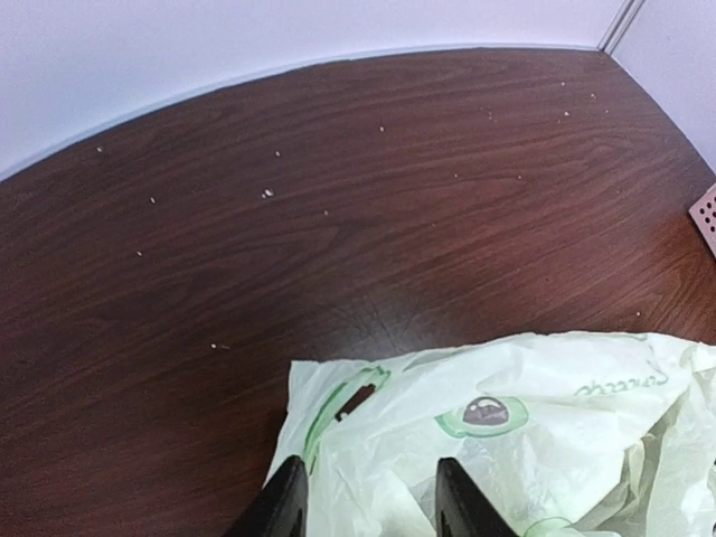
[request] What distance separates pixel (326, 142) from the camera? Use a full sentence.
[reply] Seen from the camera, pixel (326, 142) lies at a depth of 35.2 cm.
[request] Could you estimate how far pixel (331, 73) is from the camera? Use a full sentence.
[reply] The depth of pixel (331, 73) is 40.3 cm.
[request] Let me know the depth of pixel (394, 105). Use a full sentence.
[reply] In camera coordinates, pixel (394, 105) has a depth of 39.0 cm.
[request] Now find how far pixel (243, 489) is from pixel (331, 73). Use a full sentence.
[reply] A straight line from pixel (331, 73) to pixel (243, 489) would be 43.2 cm long.
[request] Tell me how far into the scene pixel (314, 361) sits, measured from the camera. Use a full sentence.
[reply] Pixel (314, 361) sits 26.1 cm from the camera.
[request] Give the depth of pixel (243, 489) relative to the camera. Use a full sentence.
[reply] In this image, the depth of pixel (243, 489) is roughly 22.0 cm.
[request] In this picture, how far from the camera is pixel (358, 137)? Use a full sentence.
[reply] In camera coordinates, pixel (358, 137) has a depth of 36.1 cm.
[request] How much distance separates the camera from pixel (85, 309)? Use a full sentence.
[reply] Pixel (85, 309) sits 25.4 cm from the camera.
